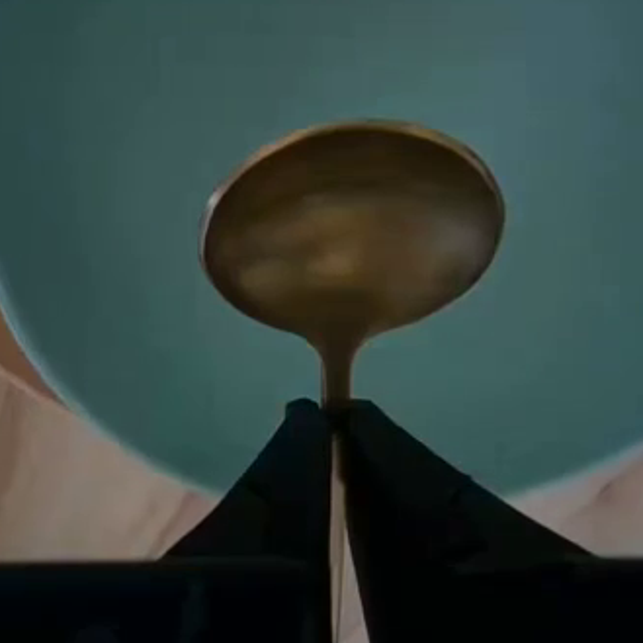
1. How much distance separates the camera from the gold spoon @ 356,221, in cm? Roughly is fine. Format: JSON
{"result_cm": 11}
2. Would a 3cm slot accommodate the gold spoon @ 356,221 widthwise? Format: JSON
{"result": false}
